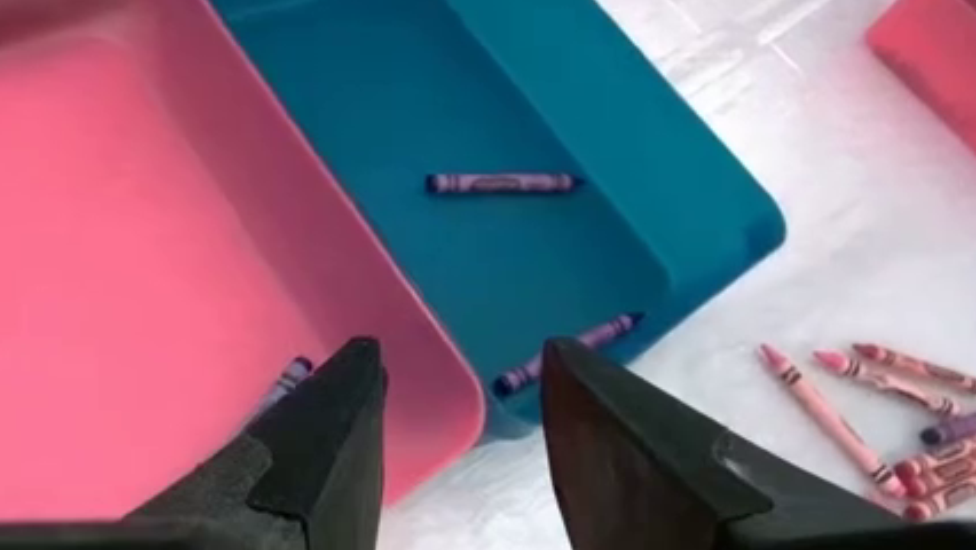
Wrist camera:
Relative to the purple crayon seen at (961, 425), is steering to the left a move toward or away from it? away from
If this photo were flipped horizontally, which side would the purple crayon be on, left or right? left
